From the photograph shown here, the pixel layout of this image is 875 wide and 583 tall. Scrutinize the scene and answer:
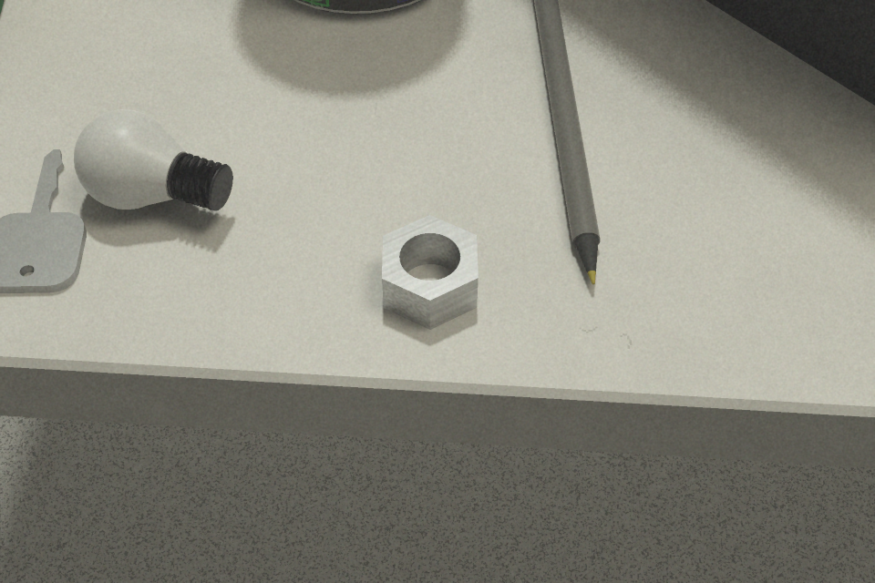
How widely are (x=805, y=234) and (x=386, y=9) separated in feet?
0.509

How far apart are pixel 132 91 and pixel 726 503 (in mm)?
926

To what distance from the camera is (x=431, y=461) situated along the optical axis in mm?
1207

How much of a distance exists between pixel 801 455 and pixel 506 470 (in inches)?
34.84

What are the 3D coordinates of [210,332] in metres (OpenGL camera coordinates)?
(-0.062, -0.011, -0.322)

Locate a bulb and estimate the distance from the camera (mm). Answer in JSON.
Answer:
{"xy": [144, 165], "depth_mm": 330}

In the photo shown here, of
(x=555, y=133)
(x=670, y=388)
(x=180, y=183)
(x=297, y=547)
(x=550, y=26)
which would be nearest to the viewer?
(x=670, y=388)

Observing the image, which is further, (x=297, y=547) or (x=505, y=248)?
(x=297, y=547)

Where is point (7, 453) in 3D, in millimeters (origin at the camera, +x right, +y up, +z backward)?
(-438, -165, -1213)

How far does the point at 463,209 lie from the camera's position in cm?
34.9

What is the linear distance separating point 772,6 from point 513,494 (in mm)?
852

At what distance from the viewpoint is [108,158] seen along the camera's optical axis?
1.075 ft

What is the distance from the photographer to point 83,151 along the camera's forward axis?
0.331m

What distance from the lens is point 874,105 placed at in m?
0.375

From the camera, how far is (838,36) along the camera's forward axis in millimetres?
371

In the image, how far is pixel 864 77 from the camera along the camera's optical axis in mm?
372

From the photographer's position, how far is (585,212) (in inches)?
13.30
